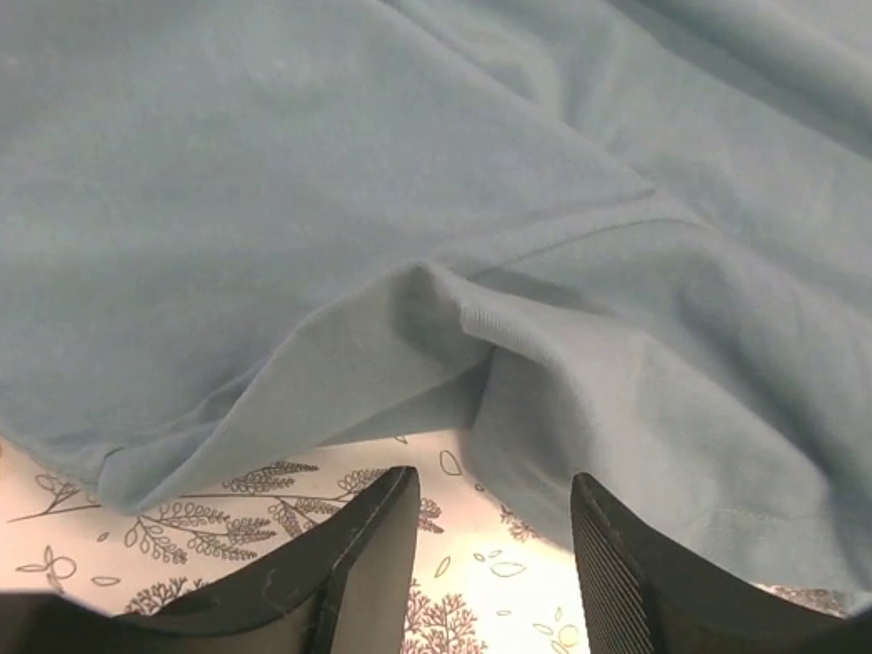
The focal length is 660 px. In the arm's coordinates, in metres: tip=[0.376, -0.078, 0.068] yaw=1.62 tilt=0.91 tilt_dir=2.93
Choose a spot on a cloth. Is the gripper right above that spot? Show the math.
Cloth: at (702, 251)
Spot straight below the gripper: (438, 464)
Offset right in the picture: about 0.071 m
Offset up in the picture: about 0.064 m
Picture right, in the arm's axes = (cos(yaw), sin(yaw)) = (cos(1.62), sin(1.62)) = (-0.049, 0.999)
Picture up, in the arm's axes = (-sin(yaw), cos(yaw)) = (-0.999, -0.049)
Move = offset right * picture right + offset up * picture up = 0.071 * (-0.049, 0.999) + 0.064 * (-0.999, -0.049) = (-0.067, 0.068) m
Target = tip + move = (0.376, -0.078) + (-0.067, 0.068) = (0.309, -0.010) m
Distance to move = sqrt((-0.067)^2 + 0.068^2) = 0.095 m
Lined up (within 0.02 m)? 0.095 >= 0.02, so no
